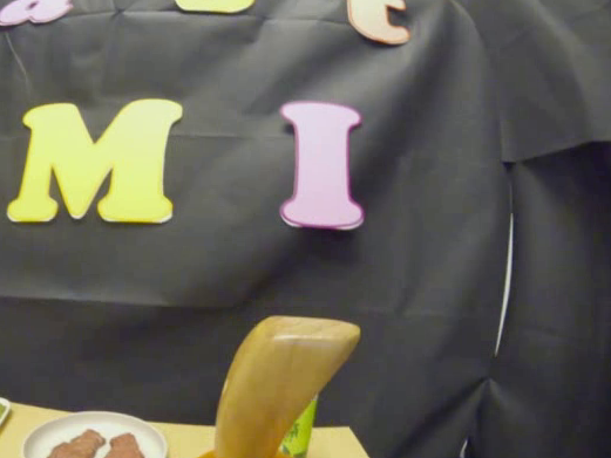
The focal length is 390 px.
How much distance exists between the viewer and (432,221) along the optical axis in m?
0.788

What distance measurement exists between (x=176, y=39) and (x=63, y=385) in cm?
92.6

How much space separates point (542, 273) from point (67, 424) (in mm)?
947

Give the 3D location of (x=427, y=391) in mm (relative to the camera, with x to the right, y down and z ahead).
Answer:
(286, 385, 727)

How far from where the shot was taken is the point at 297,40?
2.685 feet

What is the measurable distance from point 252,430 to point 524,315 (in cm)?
81.6

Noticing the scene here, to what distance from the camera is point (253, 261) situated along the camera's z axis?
0.702 meters

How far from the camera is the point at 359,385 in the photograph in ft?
2.320

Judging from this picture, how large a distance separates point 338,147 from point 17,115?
2.330 feet

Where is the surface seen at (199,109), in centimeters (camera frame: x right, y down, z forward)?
(-21.0, -30.1, 75.2)

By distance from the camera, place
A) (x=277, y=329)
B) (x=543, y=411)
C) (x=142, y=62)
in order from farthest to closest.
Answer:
(x=142, y=62)
(x=543, y=411)
(x=277, y=329)

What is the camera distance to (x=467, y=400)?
0.751 m

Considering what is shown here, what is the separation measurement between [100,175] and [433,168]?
707 millimetres

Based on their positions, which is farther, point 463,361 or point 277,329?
point 463,361

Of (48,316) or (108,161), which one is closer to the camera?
(48,316)

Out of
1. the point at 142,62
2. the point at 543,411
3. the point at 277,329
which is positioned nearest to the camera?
the point at 277,329

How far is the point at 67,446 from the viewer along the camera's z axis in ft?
1.139

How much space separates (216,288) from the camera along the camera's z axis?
2.238 ft

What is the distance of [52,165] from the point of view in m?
0.647

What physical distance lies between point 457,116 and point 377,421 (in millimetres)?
828

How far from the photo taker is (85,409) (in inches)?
22.93

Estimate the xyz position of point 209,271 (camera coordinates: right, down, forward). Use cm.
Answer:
(-18.0, 8.8, 68.4)
